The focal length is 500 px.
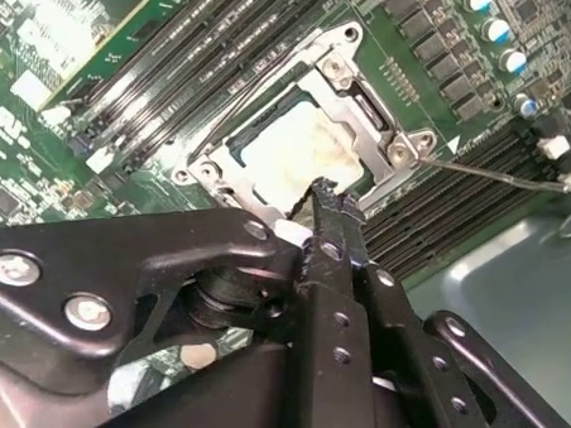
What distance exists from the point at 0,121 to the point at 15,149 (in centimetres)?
1.3

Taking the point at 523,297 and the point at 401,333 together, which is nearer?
the point at 401,333

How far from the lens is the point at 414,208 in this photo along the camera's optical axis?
9.25 inches

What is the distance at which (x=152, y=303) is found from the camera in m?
0.093

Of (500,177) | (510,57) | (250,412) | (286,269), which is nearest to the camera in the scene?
(250,412)

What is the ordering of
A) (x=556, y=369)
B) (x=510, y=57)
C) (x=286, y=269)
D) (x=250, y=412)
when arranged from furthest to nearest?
(x=510, y=57), (x=556, y=369), (x=286, y=269), (x=250, y=412)

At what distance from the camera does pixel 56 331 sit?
6.4cm

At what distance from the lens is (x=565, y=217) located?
0.224 meters

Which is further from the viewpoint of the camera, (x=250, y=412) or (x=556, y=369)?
(x=556, y=369)

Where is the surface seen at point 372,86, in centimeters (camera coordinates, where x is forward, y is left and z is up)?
(20.7, -3.5, 5.2)

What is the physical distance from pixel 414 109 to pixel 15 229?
0.572 feet

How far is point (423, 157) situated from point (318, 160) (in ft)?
0.152

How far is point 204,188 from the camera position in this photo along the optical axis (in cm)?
23.0

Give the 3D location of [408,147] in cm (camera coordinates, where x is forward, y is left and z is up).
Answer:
(21.7, -5.3, 2.8)

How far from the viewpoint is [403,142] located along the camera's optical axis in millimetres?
215

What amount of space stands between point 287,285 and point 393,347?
1.09 inches

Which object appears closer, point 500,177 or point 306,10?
point 306,10

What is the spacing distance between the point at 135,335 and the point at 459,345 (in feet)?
0.223

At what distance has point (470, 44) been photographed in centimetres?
20.2

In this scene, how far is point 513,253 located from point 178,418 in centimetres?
20.8

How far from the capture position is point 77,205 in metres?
0.233

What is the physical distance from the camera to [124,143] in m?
0.215

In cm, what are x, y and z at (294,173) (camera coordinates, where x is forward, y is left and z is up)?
(21.9, -0.4, 1.7)
